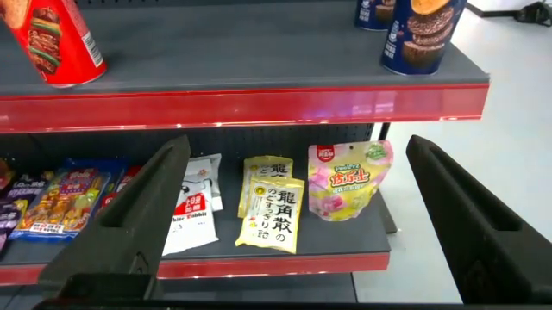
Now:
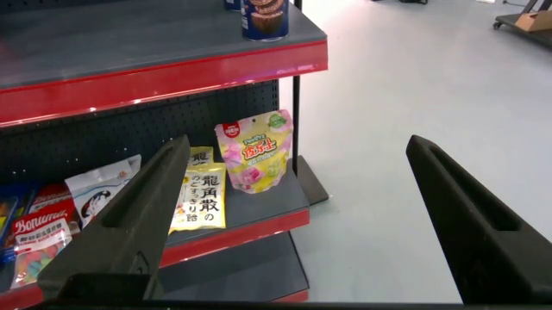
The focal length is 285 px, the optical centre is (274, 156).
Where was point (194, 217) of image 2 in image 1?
[265, 234]
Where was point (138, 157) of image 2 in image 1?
[218, 156]
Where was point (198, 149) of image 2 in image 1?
[277, 159]
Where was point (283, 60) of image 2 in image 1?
[427, 101]
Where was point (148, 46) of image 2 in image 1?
[274, 63]
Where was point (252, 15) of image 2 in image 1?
[405, 43]
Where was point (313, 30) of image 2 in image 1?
[473, 70]
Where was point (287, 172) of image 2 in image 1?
[370, 206]
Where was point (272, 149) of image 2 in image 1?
[364, 181]
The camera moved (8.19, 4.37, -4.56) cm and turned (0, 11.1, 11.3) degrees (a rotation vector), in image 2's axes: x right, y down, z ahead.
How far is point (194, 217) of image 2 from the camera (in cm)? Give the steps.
In image 1: (265, 234)
Lens distortion: small
Without the rotation = (265, 234) rotated by (0, -11.1, -11.3) degrees = (225, 241)
Disparity in x = 225 - 194 = 31 px
Pixels from centre = 225 - 274 = -49 px
Depth = (focal length · move right - pixels from centre · move ahead) / disparity = (285 · 8.19 - (-49) · (-4.56)) / 31 = (2334.15 - 223.44) / 31 = 2110.71 / 31 = 68.1 cm
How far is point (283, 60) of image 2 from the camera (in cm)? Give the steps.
In image 1: (427, 101)
Lens distortion: small
Without the rotation = (427, 101) rotated by (0, -11.1, -11.3) degrees = (350, 84)
Disparity in x = 350 - 283 = 67 px
Pixels from centre = 350 - 274 = 76 px
Depth = (focal length · move right - pixels from centre · move ahead) / disparity = (285 · 8.19 - 76 · (-4.56)) / 67 = (2334.15 - (-346.56)) / 67 = 2680.71 / 67 = 40.0 cm
